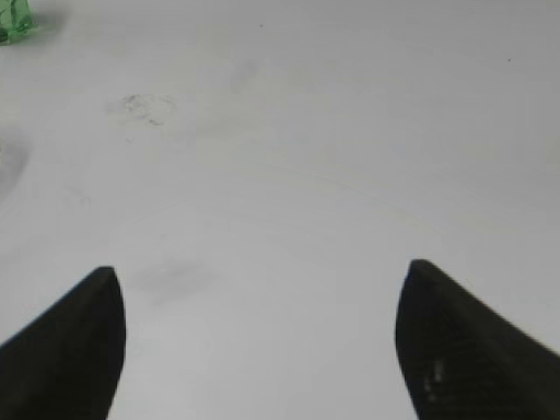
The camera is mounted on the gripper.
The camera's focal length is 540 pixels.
depth of point (433, 208) ... 40.6 centimeters
depth of point (487, 57) ... 50.8 centimeters
depth of point (499, 335) ... 9.0 centimeters
depth of point (470, 339) ... 9.0 centimeters
depth of point (299, 329) ... 35.1 centimeters
